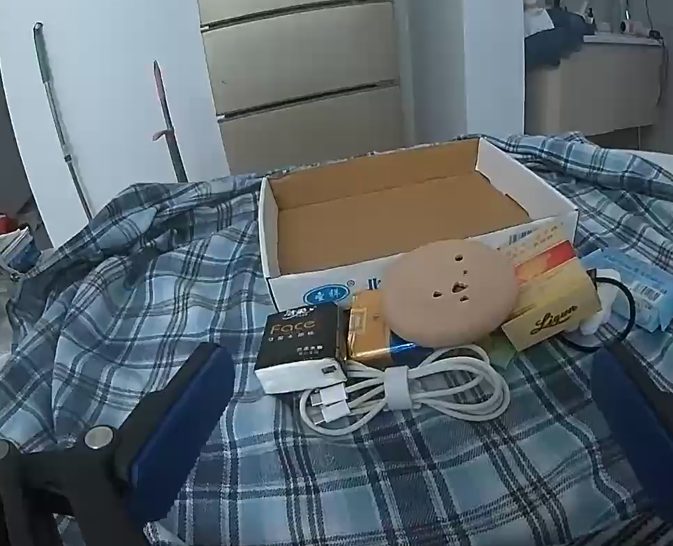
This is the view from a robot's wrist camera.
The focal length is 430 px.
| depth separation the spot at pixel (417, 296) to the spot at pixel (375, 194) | 20.7 centimetres |
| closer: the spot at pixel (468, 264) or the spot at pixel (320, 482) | The spot at pixel (320, 482) |
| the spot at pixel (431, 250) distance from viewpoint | 27.0 centimetres |
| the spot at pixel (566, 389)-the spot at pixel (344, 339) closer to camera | The spot at pixel (566, 389) |
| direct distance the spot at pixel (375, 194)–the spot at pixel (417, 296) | 22.8 centimetres |
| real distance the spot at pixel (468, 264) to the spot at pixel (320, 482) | 15.3 centimetres |
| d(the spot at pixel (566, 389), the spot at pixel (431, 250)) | 12.2 centimetres |
